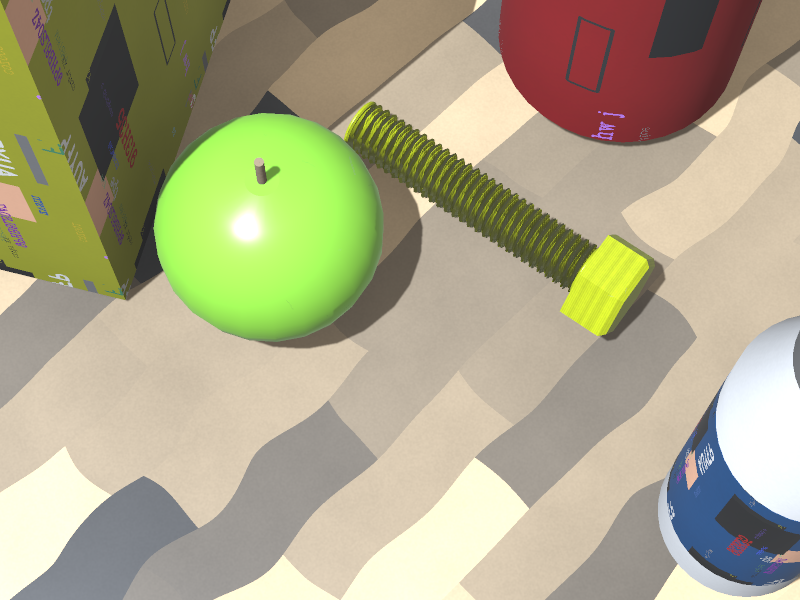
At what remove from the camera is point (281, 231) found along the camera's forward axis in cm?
38.8

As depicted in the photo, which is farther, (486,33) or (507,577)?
(486,33)

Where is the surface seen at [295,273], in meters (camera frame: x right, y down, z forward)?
(-0.026, -0.007, 0.390)

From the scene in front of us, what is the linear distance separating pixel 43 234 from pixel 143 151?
0.118 feet

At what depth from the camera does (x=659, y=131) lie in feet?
1.47

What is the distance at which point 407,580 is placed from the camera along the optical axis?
41.0cm

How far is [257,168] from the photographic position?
38.2cm

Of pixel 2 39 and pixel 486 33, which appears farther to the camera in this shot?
pixel 486 33

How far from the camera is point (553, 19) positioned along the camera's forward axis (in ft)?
1.35

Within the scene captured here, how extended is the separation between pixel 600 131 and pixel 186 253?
0.13m

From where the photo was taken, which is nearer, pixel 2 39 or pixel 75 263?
pixel 2 39

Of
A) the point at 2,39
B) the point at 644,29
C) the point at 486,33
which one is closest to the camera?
the point at 2,39

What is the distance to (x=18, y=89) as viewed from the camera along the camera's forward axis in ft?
1.08

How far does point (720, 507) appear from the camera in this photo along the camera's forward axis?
358mm

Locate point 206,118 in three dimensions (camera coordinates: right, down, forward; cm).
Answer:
(-5.8, -5.4, 46.1)

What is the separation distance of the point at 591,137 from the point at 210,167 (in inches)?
4.75

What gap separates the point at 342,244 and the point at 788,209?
141 millimetres

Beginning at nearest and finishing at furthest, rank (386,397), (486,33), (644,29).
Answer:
(644,29)
(386,397)
(486,33)

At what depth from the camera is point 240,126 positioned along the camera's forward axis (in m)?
0.40

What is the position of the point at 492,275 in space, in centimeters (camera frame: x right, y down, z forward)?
(2.7, -0.7, 44.3)

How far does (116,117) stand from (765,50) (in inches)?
8.03

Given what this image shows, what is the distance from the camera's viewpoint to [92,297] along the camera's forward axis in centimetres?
43.9

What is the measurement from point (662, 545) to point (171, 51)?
0.19m
